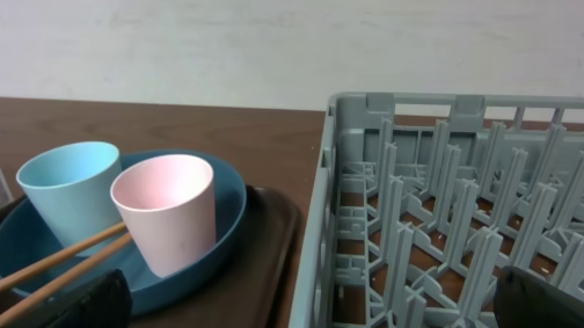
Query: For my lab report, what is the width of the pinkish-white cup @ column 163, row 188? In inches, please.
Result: about 2.6 inches
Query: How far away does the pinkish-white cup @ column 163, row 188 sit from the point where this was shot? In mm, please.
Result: about 312 millimetres
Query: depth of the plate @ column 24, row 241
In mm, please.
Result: about 309 millimetres
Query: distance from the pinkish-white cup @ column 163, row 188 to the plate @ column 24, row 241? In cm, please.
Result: about 12.3 centimetres
